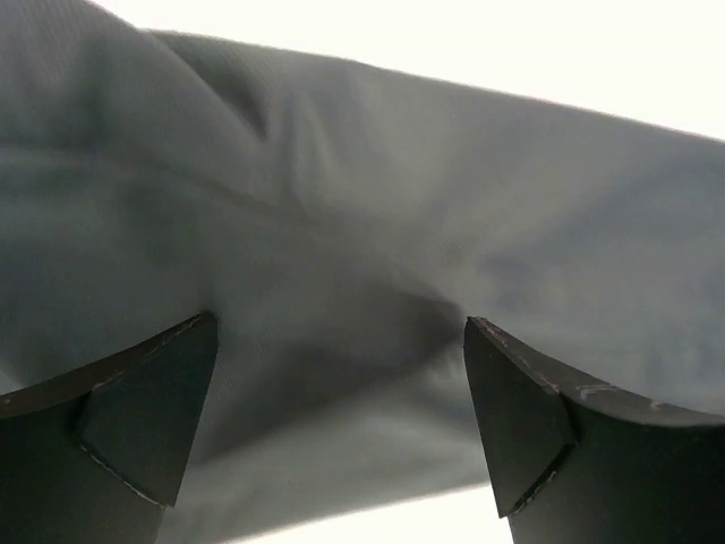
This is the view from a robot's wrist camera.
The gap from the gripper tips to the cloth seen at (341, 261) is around 28 millimeters.
